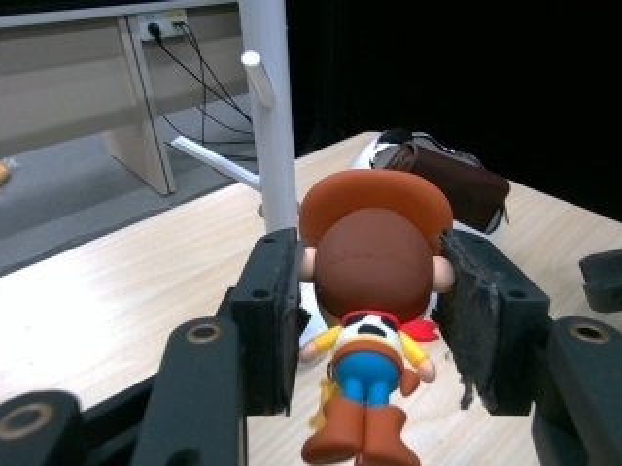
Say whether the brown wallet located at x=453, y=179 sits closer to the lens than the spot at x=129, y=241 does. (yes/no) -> Yes.
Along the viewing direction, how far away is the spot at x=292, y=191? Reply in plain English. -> Looks like 9.7 in.
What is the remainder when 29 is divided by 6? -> 5
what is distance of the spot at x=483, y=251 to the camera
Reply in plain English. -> The spot at x=483, y=251 sits about 3.6 in away.
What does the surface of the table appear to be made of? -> Light wood or wood laminate
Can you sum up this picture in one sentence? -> A robot gripper holds a small cowboy toy figure above a light wooden table, with a white peg stand and a few other items behind it.
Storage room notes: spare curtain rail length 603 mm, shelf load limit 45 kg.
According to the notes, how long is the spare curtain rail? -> 603 mm
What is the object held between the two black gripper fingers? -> It is a toy cowboy figure with a brown hat.
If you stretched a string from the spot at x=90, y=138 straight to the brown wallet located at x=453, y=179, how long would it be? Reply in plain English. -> Straight line: 93.5 in.
